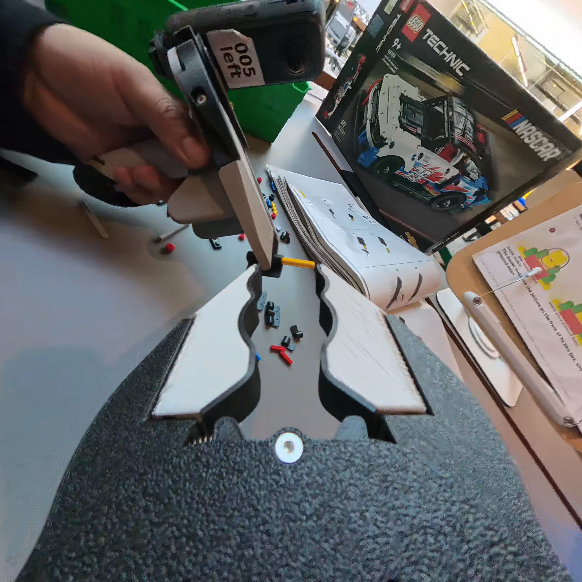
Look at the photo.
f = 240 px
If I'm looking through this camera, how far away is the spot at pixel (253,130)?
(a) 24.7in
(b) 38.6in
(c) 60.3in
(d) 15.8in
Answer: (d)
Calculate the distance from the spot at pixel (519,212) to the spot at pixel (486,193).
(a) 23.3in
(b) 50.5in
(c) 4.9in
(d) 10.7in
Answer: (b)
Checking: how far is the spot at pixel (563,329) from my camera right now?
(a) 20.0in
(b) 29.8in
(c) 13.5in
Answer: (c)
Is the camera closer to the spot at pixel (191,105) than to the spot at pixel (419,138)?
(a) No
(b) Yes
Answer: (b)
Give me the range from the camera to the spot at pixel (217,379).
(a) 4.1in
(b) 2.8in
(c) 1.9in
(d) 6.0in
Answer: (b)
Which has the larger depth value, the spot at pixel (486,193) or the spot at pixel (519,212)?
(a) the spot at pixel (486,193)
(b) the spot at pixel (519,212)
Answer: (b)
